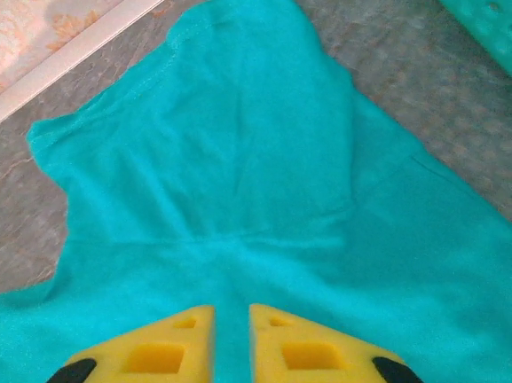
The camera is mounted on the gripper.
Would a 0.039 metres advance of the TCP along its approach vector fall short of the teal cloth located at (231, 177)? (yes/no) yes
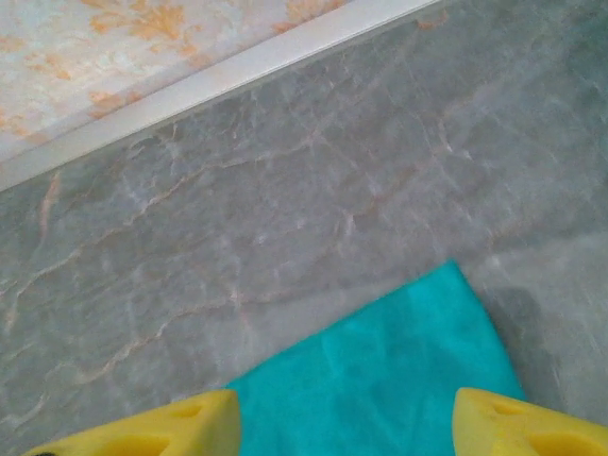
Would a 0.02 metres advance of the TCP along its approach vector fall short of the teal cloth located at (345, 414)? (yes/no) yes
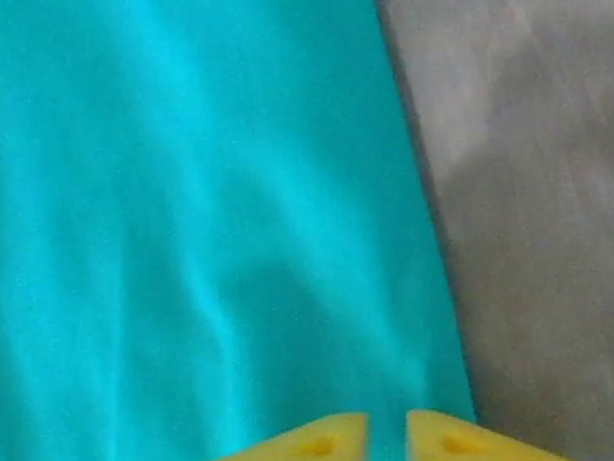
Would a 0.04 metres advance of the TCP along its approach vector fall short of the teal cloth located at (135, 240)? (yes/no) no
